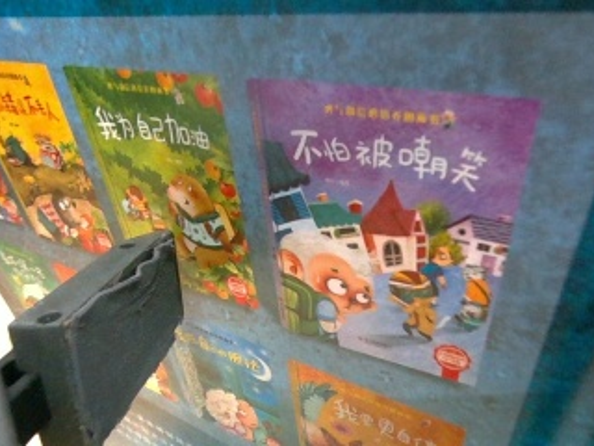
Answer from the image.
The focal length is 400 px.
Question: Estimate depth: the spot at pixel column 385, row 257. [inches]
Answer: 2.8 in

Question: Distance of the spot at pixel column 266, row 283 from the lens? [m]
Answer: 0.088 m

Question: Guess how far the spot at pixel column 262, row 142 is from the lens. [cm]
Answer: 7.2 cm

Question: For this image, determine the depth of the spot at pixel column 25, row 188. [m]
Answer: 0.123 m

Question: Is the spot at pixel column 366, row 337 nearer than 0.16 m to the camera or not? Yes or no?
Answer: Yes

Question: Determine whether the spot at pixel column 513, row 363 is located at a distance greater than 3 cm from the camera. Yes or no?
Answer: Yes

